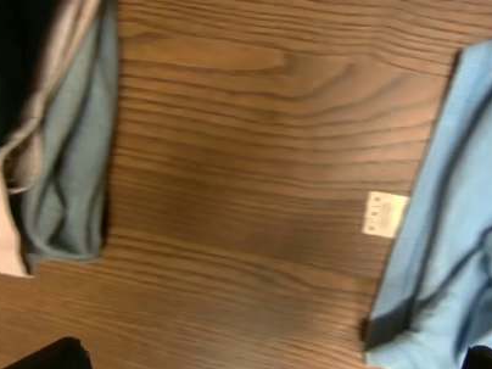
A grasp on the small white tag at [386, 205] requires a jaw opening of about 2.1 centimetres.
